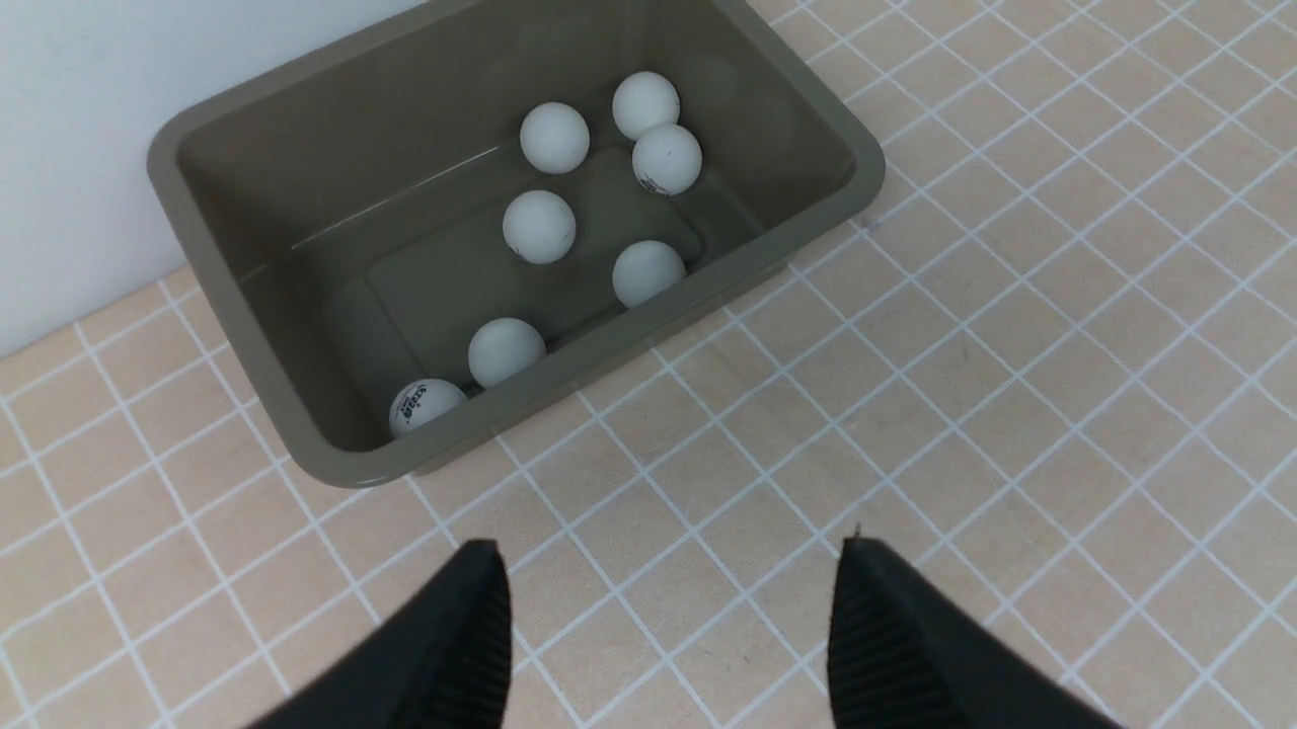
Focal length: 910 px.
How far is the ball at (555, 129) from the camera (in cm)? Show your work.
Physical size ≈ 3.9 cm
Opposite edges: (555, 102), (555, 173)
Apparent size = 173 - 102 = 71 px
Distance from the camera = focal length · physical size / apparent size = 910 · 3.9 / 71 = 50.0 cm
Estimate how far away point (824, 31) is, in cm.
60.4
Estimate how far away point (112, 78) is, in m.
0.42
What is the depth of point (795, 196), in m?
0.50
